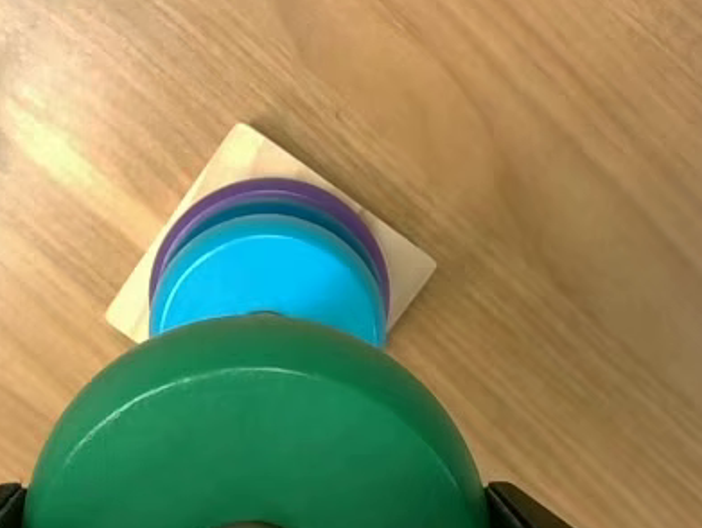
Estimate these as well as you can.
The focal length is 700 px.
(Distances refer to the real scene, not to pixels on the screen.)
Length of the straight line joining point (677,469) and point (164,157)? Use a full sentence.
The actual distance between point (677,469) and point (164,157) is close to 23.2 centimetres.

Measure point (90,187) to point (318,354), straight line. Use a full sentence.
Measured point to point, point (90,187) and point (318,354) are 18.7 centimetres apart.

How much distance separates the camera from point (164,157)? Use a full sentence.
The distance between the lens and point (164,157) is 24.5 centimetres.

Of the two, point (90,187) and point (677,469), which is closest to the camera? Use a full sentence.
Comparing point (90,187) with point (677,469), the nearer to the camera is point (90,187).

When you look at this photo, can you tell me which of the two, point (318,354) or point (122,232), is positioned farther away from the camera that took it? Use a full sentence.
Of point (318,354) and point (122,232), the camera is farther from point (122,232).

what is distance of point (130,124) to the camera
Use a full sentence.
The distance from the camera to point (130,124) is 24.1 centimetres.

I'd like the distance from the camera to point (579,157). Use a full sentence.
Measured from the camera, point (579,157) is 26.4 centimetres away.

